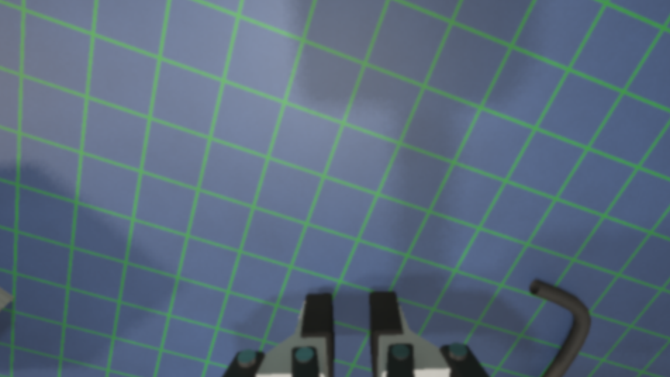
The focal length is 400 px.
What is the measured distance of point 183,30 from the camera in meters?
0.101

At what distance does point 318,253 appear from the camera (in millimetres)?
127

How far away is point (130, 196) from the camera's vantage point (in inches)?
4.78

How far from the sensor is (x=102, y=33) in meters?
0.103

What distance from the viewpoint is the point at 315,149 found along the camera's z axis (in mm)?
113

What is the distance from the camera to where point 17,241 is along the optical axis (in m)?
0.130

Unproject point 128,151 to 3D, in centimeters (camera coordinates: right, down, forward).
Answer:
(-5.9, -1.1, 11.5)

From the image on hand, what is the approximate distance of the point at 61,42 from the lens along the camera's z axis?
10.4 cm

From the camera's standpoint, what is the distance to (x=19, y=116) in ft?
0.369

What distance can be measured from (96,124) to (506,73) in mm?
113

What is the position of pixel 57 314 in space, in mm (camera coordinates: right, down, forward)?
(-96, 43, 141)

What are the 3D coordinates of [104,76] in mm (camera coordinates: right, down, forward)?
(-61, -30, 107)

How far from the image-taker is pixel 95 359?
0.490 ft

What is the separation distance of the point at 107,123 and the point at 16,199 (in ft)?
0.134
